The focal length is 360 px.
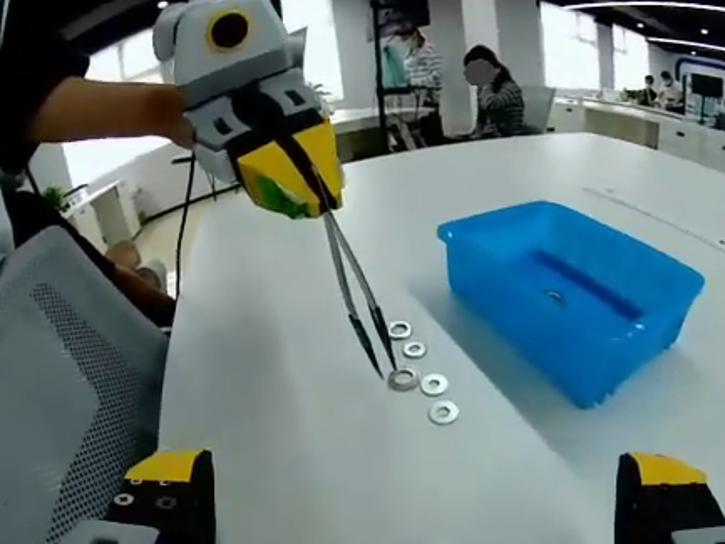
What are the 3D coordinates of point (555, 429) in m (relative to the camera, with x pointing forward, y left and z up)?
(0.149, -0.097, -0.081)

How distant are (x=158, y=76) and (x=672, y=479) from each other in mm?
4922

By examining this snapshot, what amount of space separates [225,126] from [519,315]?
0.666ft

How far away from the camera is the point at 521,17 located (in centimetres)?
316.7

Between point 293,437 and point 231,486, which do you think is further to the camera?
point 293,437

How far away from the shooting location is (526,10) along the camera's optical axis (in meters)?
3.140

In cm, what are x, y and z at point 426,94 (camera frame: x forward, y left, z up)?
(227.2, -40.7, 127.4)

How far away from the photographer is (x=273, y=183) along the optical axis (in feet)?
0.486

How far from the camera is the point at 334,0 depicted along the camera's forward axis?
3.529m

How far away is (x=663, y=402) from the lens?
13.7 centimetres

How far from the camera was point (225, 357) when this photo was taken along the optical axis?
25.2 centimetres

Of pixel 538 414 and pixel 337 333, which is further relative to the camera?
pixel 337 333

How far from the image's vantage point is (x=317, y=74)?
3.909 metres

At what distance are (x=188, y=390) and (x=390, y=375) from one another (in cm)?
14.8

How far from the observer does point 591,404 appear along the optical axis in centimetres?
15.1

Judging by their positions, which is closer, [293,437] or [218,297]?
[293,437]

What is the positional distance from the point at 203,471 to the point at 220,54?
215mm

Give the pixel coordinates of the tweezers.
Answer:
[349,302]
